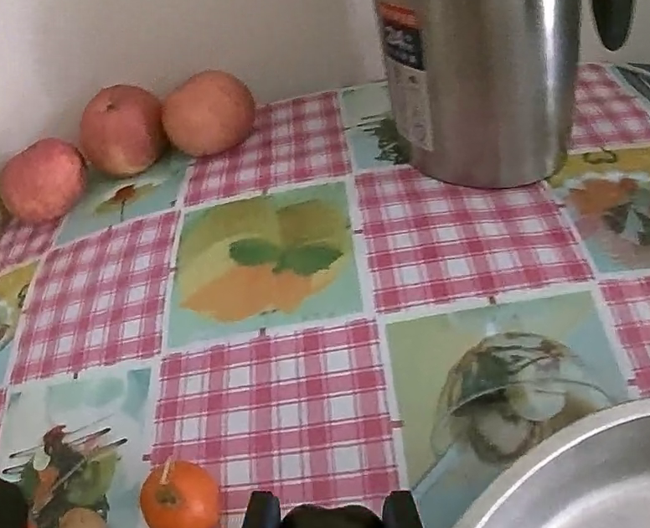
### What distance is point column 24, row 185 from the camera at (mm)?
Roughly 372 mm.

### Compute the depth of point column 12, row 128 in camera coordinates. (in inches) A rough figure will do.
Close to 17 in.

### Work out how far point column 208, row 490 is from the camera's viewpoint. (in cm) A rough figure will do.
About 20 cm from the camera.

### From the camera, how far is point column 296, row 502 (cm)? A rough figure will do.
Maybe 21 cm.

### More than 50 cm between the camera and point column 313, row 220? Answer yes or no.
No

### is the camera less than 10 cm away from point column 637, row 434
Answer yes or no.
No

